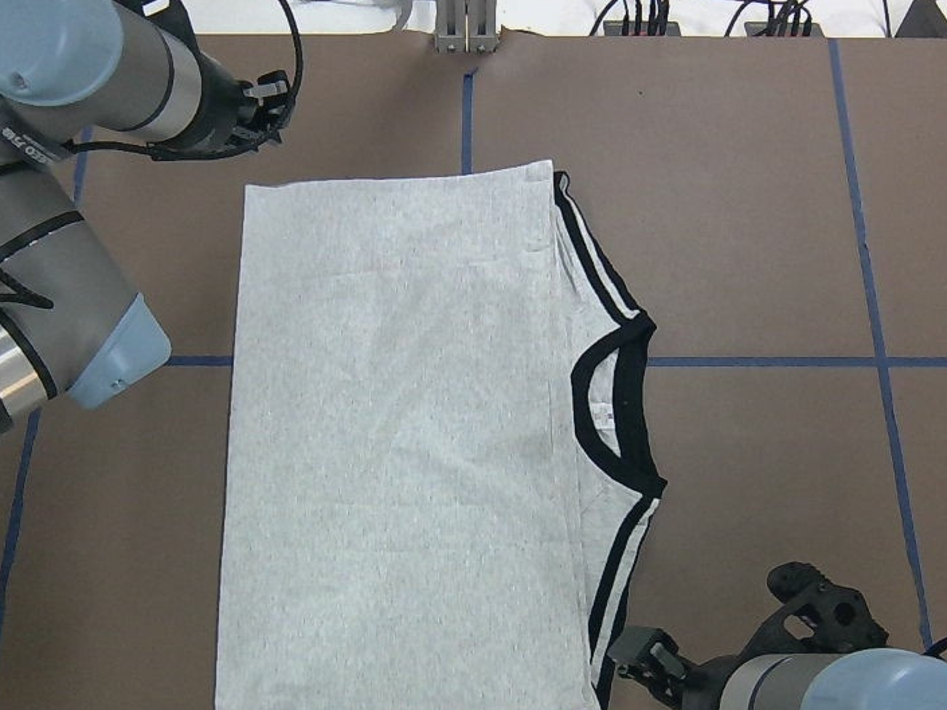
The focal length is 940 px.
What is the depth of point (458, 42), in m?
1.012
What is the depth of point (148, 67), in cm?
58.7
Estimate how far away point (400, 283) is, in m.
0.923
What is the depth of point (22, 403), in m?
0.587
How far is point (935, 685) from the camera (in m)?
0.433
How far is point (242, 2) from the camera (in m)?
1.203
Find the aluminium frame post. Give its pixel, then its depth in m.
(465, 22), 0.991 m
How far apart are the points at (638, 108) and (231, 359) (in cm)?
50.9
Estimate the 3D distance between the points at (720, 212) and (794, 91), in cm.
18.0
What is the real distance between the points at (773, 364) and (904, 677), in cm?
51.4
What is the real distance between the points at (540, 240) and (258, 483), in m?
0.360
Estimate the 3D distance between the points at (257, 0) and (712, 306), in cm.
73.5
